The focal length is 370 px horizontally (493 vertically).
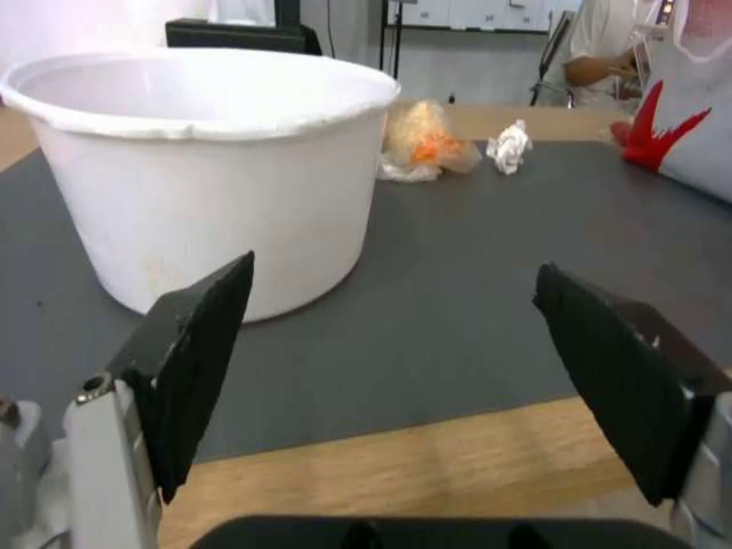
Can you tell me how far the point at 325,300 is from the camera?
23.8 centimetres

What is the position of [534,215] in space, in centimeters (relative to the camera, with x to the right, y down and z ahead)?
(16.4, -4.5, 35.9)

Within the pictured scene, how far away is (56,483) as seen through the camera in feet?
0.23

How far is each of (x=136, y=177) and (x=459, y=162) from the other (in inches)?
13.03

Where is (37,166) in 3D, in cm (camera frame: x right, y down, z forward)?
(-32.8, -8.3, 36.6)

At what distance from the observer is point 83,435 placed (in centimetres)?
6.5

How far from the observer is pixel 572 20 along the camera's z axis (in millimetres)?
1901

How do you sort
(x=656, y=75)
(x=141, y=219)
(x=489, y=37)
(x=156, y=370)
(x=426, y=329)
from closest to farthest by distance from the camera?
(x=156, y=370), (x=141, y=219), (x=426, y=329), (x=656, y=75), (x=489, y=37)

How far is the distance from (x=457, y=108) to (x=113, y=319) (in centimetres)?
67.6

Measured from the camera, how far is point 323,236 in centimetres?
21.3

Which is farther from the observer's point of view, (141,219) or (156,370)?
(141,219)

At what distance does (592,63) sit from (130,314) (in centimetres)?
215.9

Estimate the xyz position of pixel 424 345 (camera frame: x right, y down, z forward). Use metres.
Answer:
(0.034, 0.030, 0.215)

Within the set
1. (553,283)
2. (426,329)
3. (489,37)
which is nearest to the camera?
(553,283)

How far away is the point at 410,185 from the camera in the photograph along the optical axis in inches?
15.35

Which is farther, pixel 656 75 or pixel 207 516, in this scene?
pixel 656 75

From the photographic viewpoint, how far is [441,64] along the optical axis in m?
3.05

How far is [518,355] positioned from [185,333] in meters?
0.18

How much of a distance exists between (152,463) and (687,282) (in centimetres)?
35.7

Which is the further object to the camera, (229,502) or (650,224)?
(650,224)

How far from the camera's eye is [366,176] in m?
0.23

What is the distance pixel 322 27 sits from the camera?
2.65 meters

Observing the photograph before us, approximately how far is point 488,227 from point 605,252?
96mm
